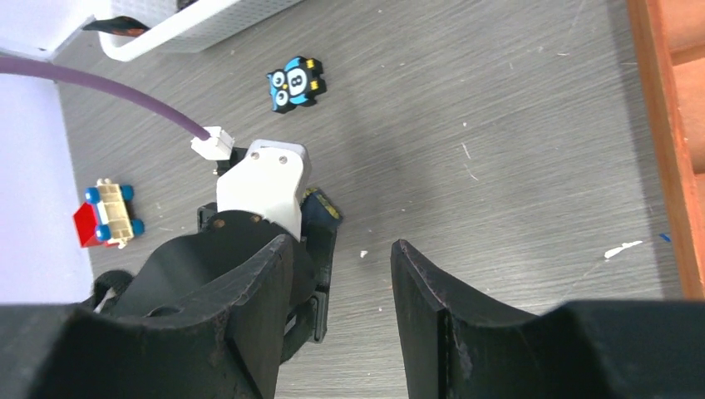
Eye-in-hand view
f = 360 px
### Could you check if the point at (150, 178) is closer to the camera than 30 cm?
No.

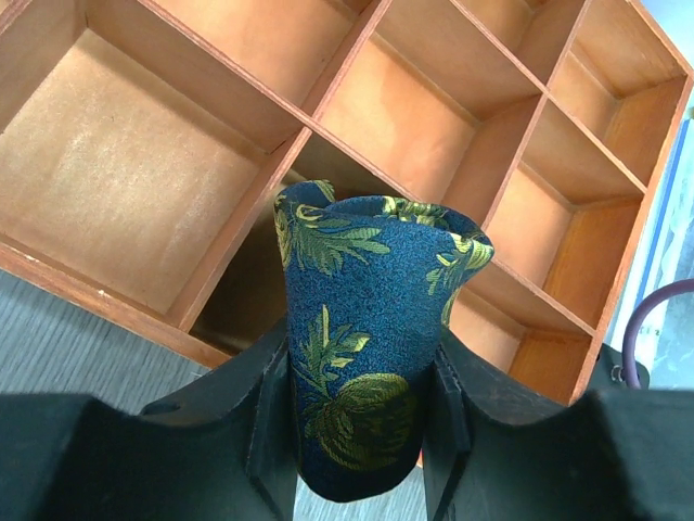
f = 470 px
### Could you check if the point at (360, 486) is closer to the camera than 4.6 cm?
No.

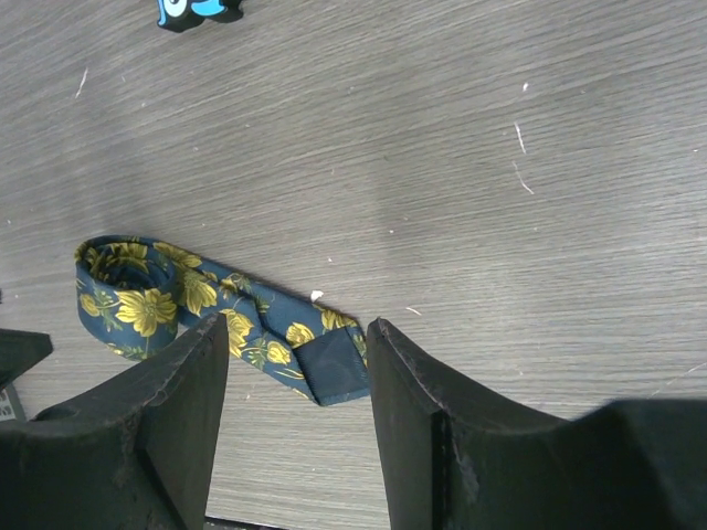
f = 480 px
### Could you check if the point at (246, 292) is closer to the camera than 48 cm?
Yes.

